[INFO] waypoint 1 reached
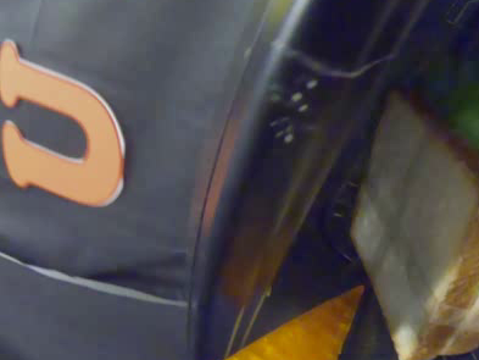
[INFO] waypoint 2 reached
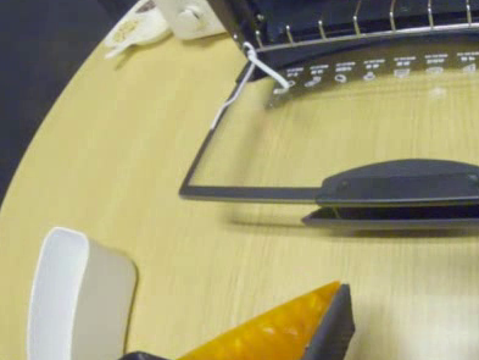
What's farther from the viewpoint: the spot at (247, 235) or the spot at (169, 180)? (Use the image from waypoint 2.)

the spot at (169, 180)

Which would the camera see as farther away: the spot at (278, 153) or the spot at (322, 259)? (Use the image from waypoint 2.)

the spot at (278, 153)

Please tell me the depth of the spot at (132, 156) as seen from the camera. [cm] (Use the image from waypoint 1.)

66.9 centimeters

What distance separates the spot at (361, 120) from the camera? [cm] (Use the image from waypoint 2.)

23.7 centimeters

